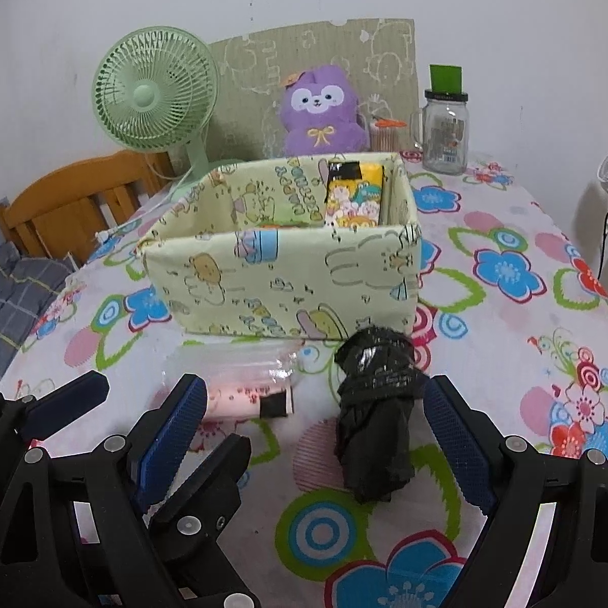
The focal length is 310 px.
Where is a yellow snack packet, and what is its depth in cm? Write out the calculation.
Position in the image: (358, 196)
Endpoints: (326, 192), (381, 196)
Span in the image = sqrt((381 - 326)^2 + (196 - 192)^2) = 55 px
Real span ≈ 5.0 cm
Depth = focal length * real span / span in the image = 310 * 5.0 / 55 = 28.2 cm
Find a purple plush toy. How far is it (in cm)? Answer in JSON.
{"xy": [322, 109], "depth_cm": 45.1}
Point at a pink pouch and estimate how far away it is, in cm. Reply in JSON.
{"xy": [241, 389], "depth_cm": 20.6}
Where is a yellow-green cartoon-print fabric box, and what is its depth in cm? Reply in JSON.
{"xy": [286, 287], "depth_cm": 20.1}
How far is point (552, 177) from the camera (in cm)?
53.1
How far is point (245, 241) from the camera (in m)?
0.18
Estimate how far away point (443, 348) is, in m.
0.22
